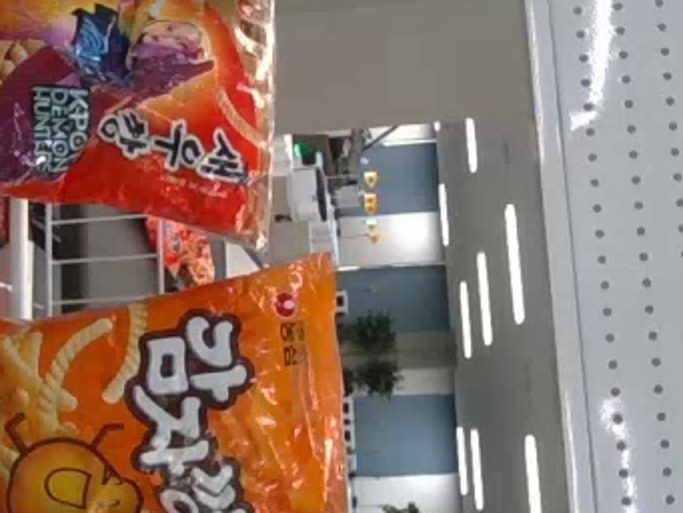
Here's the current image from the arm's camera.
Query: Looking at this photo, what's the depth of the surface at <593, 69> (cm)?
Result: About 52.5 cm from the camera.
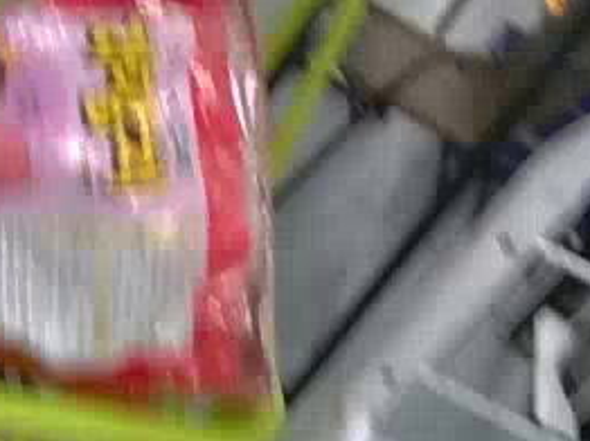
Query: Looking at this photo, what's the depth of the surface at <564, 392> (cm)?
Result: About 204.0 cm from the camera.
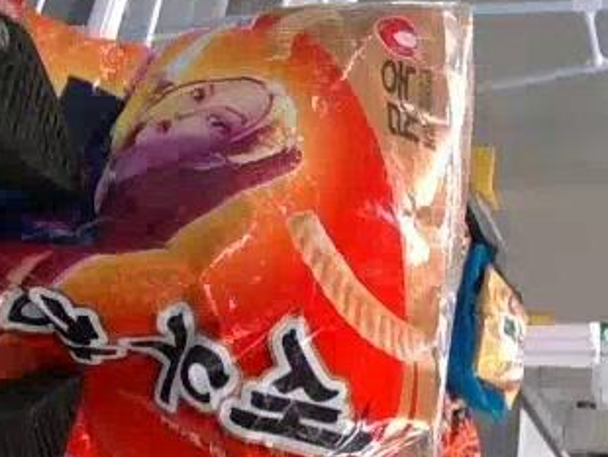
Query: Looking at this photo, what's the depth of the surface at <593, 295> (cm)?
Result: About 189.7 cm from the camera.
